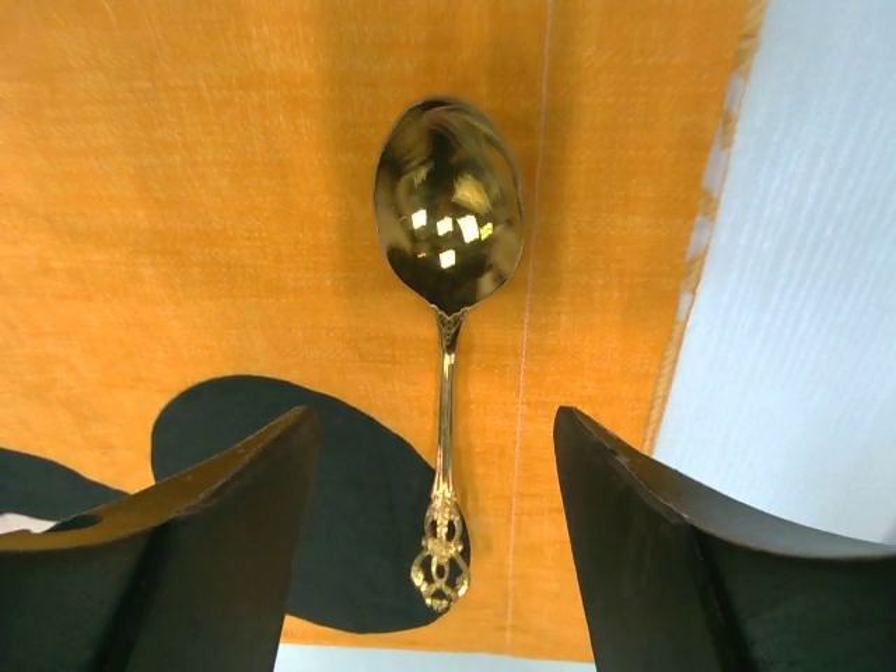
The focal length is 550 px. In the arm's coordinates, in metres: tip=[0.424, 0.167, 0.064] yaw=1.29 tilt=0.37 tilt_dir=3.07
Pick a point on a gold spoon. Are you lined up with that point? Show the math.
Gold spoon: pixel (448, 266)
Spot straight below the gripper: (445, 345)
Gap right in the picture ≈ 0.002 m
Gap up in the picture ≈ 0.037 m
Picture right, in the arm's axes = (cos(yaw), sin(yaw)) = (cos(1.29), sin(1.29)) = (0.277, 0.961)
Picture up, in the arm's axes = (-sin(yaw), cos(yaw)) = (-0.961, 0.277)
Move = gap right × picture right + gap up × picture up = 0.002 × (0.277, 0.961) + 0.037 × (-0.961, 0.277) = (-0.035, 0.012) m
Goal = tip + move = (0.424, 0.167) + (-0.035, 0.012) = (0.389, 0.179) m
Distance to move = √((-0.035)² + 0.012²) = 0.037 m
Lined up (within 0.02 m)? 0.037 ≥ 0.02, so no
